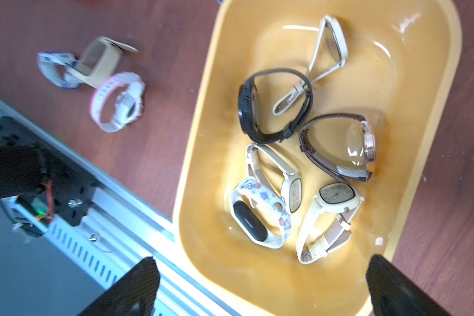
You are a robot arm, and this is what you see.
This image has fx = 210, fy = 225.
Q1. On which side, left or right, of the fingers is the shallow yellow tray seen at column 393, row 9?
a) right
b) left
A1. a

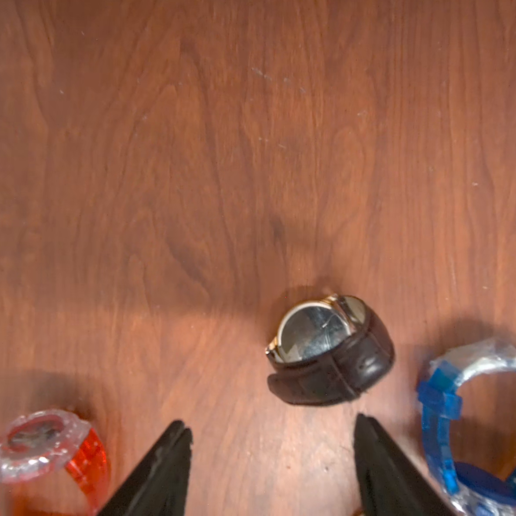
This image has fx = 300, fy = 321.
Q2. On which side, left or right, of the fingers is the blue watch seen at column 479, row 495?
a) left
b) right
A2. b

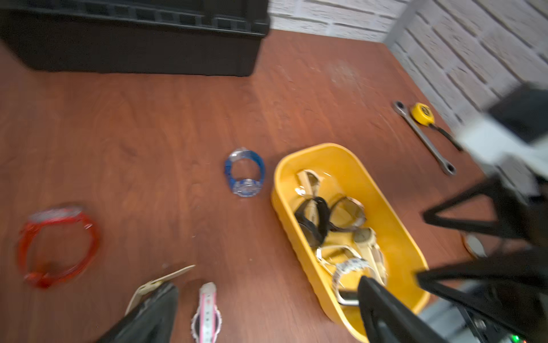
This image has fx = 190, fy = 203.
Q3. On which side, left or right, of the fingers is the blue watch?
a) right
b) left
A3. b

